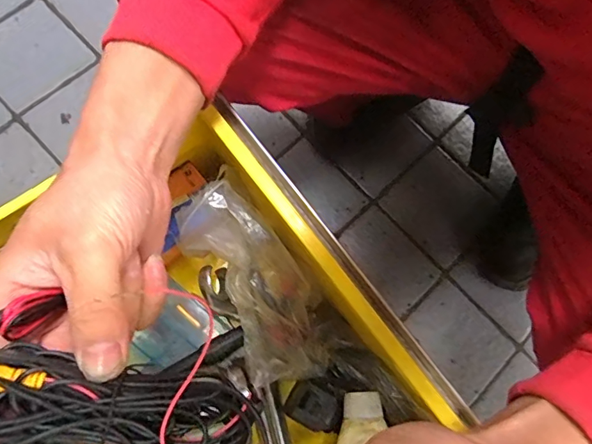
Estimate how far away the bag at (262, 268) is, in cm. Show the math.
Endpoints: (207, 184), (311, 378)
Physical size ≈ 19.4 cm
Size in the image = √((311 − 207)² + (378 − 184)²) = 220 px
Focal length ≈ 470 px
Depth = focal length × physical size / size in the image = 470 × 19.4 / 220 = 41.4 cm
